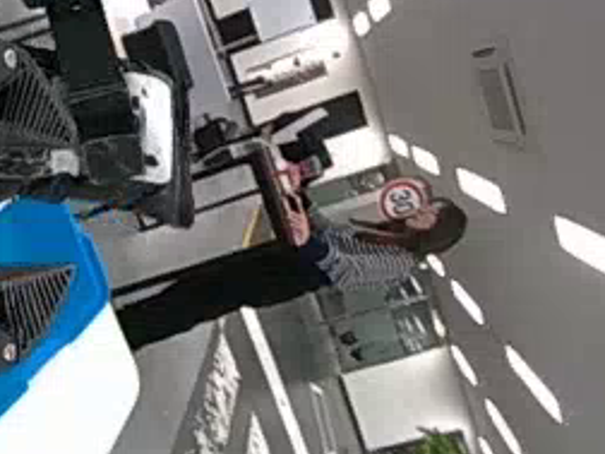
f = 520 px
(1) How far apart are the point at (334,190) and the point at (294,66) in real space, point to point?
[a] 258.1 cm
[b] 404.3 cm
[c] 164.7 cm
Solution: c
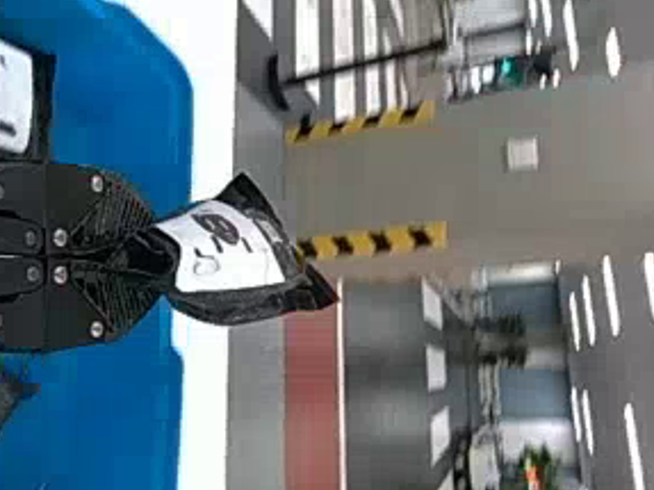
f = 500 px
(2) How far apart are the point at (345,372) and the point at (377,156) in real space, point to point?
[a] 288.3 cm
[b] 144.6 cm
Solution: b
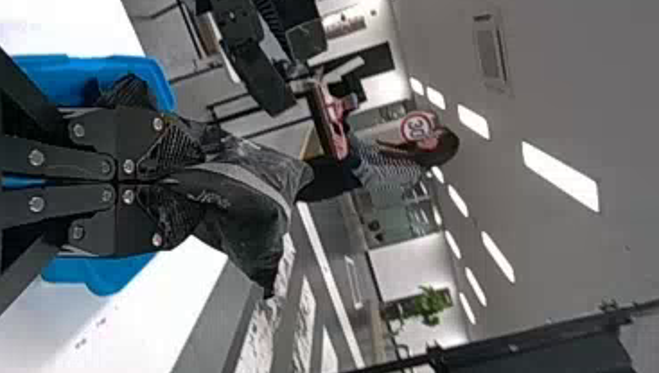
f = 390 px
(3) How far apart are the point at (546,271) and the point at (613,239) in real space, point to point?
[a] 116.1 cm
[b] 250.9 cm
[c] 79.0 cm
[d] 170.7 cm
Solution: a
